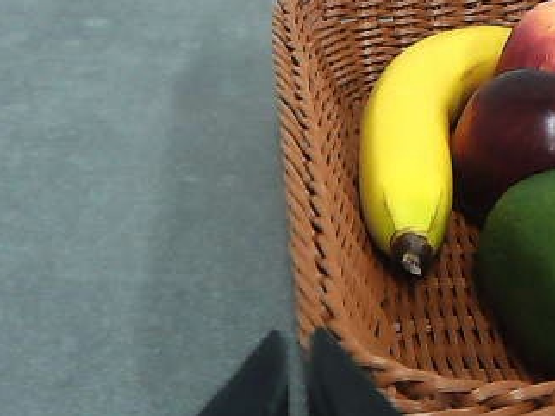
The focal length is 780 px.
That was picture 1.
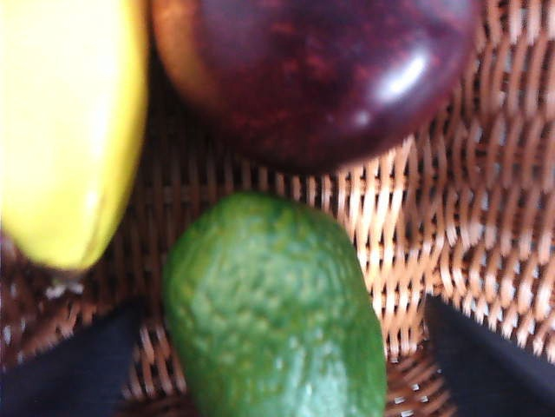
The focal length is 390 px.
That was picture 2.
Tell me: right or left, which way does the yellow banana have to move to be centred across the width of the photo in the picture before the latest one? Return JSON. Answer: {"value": "left"}
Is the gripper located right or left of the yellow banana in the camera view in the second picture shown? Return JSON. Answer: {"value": "right"}
